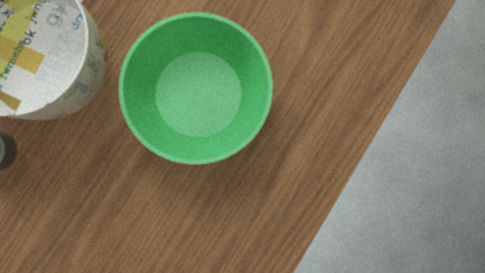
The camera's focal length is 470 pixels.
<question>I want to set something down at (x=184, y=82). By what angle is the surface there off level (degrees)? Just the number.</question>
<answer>0</answer>
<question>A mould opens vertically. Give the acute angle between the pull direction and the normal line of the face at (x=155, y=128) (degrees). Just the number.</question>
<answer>63</answer>
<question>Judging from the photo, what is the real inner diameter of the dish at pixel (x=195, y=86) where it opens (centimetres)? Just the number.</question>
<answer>11.1</answer>
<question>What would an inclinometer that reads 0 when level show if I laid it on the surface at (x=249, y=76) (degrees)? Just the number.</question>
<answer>63</answer>
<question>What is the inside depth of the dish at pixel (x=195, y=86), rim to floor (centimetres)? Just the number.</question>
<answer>3.8</answer>
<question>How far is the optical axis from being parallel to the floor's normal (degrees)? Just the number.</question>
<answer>4</answer>
